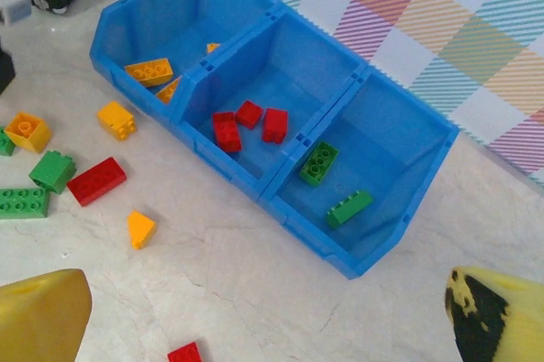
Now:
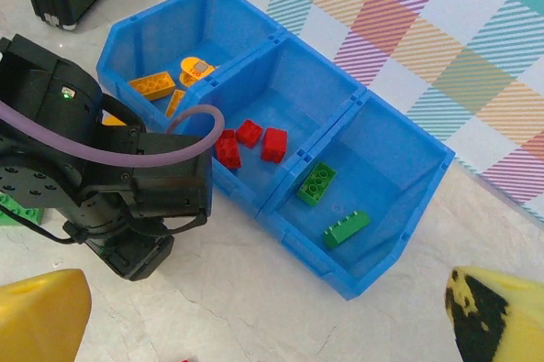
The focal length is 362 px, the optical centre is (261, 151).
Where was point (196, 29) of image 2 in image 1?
[191, 6]
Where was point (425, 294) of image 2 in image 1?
[427, 269]
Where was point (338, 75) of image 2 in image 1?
[339, 51]
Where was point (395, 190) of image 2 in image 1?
[399, 166]
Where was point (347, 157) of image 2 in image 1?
[349, 134]
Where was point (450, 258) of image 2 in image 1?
[454, 233]
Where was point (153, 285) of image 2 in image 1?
[160, 271]
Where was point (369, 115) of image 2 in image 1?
[371, 91]
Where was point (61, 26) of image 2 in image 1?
[52, 9]
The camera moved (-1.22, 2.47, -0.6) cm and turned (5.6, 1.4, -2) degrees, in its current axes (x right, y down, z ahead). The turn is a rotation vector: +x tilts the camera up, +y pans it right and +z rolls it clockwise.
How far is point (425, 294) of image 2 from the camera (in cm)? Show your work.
Same point in image 1: (427, 269)
Lens distortion: small
Without the rotation = (427, 269) rotated by (-5.6, -1.4, 2) degrees = (418, 314)
Disparity in y = 314 - 294 = 20 px
Pixels from centre = 314 - 151 = 163 px
Depth = (focal length * move down - pixels from centre * move ahead) / disparity = (362 * 2.47 - 163 * (-0.6)) / 20 = (894.14 - (-97.8)) / 20 = 991.94 / 20 = 49.6 cm
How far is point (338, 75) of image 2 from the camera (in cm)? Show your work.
Same point in image 1: (339, 51)
Lens distortion: small
Without the rotation = (339, 51) rotated by (-5.6, -1.4, 2) degrees = (331, 91)
Disparity in y = 91 - 75 = 16 px
Pixels from centre = 91 - 151 = -60 px
Depth = (focal length * move down - pixels from centre * move ahead) / disparity = (362 * 2.47 - (-60) * (-0.6)) / 16 = (894.14 - 36) / 16 = 858.14 / 16 = 53.6 cm
